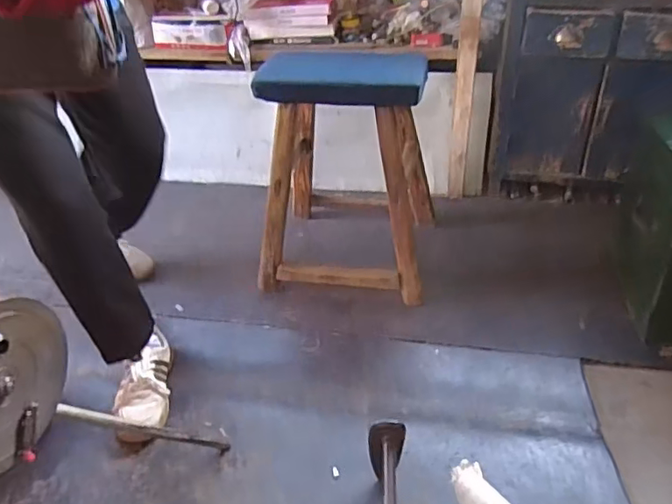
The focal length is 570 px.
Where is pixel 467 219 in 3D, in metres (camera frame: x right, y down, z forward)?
(0.328, -0.082, 1.418)

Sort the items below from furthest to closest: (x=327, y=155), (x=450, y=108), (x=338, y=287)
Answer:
(x=327, y=155), (x=450, y=108), (x=338, y=287)

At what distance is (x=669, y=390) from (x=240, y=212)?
102.9cm

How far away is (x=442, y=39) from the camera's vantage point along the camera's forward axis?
1.334 meters

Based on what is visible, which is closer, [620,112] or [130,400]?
[130,400]

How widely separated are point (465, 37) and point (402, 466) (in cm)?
91.1

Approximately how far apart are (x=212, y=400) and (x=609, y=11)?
1.107 m

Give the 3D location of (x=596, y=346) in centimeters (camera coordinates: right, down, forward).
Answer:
(52.1, 18.8, 114.7)

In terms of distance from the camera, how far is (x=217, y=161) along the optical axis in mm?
1576

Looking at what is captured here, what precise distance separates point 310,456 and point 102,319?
0.405m

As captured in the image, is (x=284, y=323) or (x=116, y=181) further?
(x=284, y=323)

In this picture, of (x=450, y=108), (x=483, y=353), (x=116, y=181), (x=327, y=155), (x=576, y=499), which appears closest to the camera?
(x=576, y=499)

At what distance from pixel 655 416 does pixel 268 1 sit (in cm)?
119.6

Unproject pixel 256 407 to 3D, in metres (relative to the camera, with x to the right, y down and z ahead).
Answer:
(-0.141, 0.274, 1.031)

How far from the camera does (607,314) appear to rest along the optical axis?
1159 millimetres

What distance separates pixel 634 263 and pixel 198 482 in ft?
2.965

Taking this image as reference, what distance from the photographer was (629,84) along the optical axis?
1241 millimetres

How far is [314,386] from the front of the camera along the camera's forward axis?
3.484ft

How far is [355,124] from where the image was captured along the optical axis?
1487 mm

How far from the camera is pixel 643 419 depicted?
101.1 centimetres

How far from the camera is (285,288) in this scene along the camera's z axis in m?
1.264

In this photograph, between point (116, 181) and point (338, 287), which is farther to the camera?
point (338, 287)

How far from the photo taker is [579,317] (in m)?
1.169
